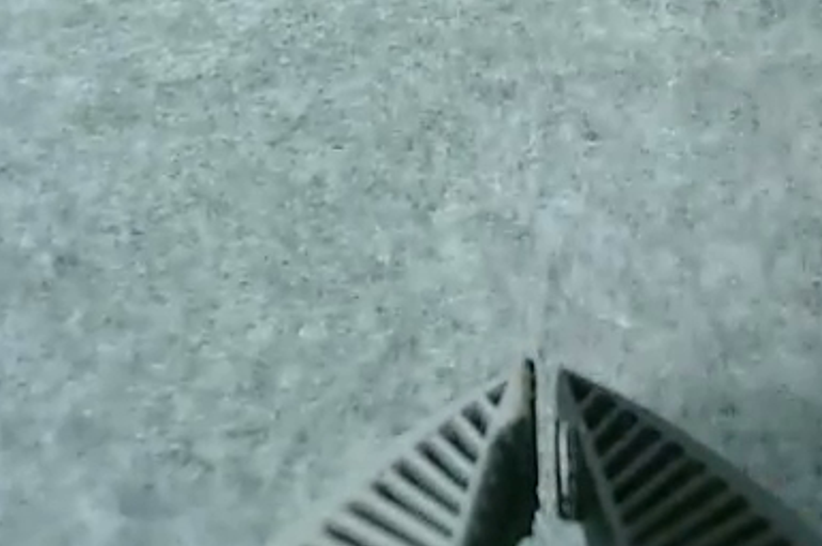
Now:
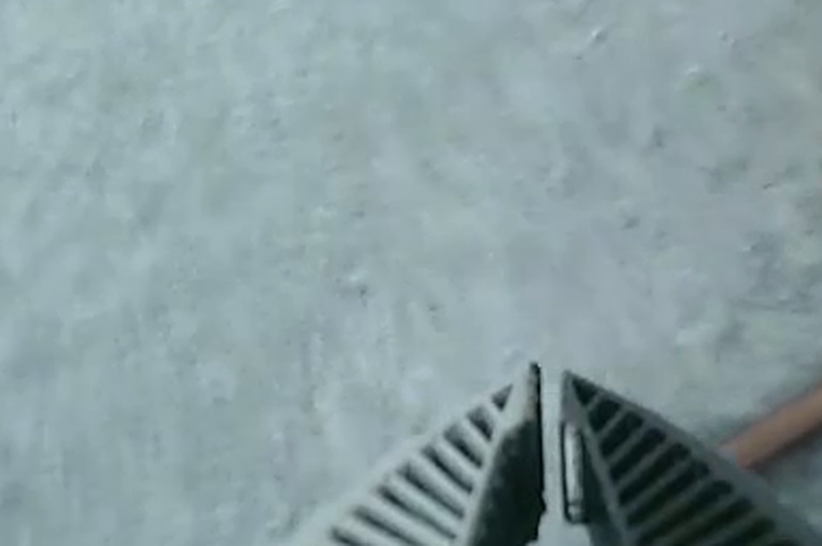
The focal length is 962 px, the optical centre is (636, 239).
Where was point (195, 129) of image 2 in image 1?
out of view
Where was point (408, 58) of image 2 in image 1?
out of view
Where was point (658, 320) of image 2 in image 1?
out of view
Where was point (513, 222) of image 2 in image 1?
[697, 47]
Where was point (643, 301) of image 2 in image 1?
out of view
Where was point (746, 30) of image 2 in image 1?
out of view
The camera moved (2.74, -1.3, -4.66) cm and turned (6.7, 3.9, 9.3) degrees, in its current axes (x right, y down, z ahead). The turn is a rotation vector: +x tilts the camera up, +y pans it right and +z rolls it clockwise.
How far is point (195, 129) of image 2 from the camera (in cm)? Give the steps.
Same point in image 1: out of view, so can't triangulate
Depth ≈ 28.4 cm
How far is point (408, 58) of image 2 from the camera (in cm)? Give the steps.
Same point in image 1: out of view, so can't triangulate
Depth ≈ 29.6 cm
